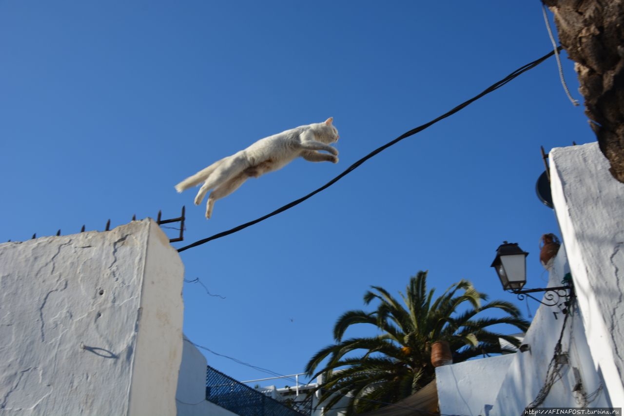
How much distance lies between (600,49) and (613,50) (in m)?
0.06

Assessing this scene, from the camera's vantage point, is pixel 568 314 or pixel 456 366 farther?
pixel 456 366

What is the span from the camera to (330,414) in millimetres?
15797

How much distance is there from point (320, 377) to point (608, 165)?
13213mm

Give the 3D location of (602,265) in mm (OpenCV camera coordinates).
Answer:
(2161, 428, 4637)

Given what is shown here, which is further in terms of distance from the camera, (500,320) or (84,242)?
(500,320)

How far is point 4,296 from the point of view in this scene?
488 centimetres

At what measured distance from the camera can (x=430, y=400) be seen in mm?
9828

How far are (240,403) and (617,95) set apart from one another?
36.5 feet

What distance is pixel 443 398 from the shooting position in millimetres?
9250

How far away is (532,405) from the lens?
642 centimetres

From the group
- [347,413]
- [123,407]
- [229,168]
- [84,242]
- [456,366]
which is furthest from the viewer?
[347,413]

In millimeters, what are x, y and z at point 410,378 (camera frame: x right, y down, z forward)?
(2095, 3621, 13219)

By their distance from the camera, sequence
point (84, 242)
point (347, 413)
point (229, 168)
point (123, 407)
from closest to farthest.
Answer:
point (123, 407) < point (84, 242) < point (229, 168) < point (347, 413)

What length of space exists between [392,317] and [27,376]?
35.6 ft

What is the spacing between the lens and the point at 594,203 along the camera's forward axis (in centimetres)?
495

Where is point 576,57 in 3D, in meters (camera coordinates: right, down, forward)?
(1.19, -0.68, 2.81)

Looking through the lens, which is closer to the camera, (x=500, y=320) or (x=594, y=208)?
(x=594, y=208)

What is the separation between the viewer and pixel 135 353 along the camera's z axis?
14.5ft

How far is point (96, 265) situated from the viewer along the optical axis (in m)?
4.88

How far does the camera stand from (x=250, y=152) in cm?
657

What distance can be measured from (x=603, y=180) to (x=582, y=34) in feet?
8.58

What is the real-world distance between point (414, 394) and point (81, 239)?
22.0 feet
